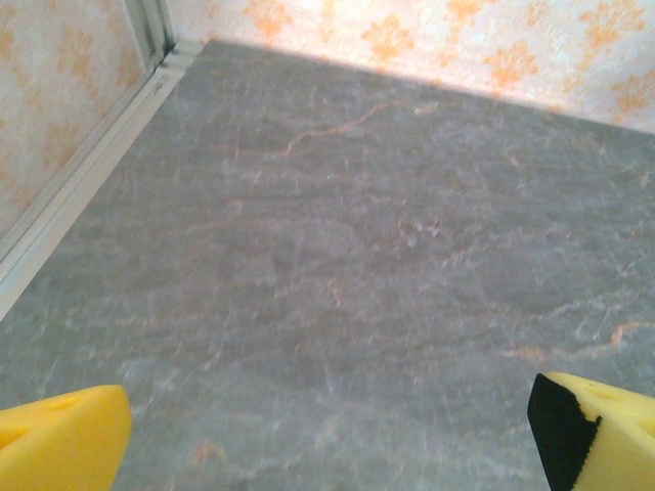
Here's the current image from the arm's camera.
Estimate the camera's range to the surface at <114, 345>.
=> Approx. 0.281 metres
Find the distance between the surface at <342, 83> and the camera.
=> Approx. 0.467 metres
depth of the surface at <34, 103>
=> Approx. 0.374 metres
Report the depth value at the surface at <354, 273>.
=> Approx. 0.328 metres
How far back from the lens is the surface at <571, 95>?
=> Approx. 0.462 metres
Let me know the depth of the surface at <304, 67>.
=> Approx. 0.479 metres
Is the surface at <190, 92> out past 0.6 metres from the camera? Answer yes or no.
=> No
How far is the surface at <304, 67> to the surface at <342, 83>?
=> Approx. 0.053 metres
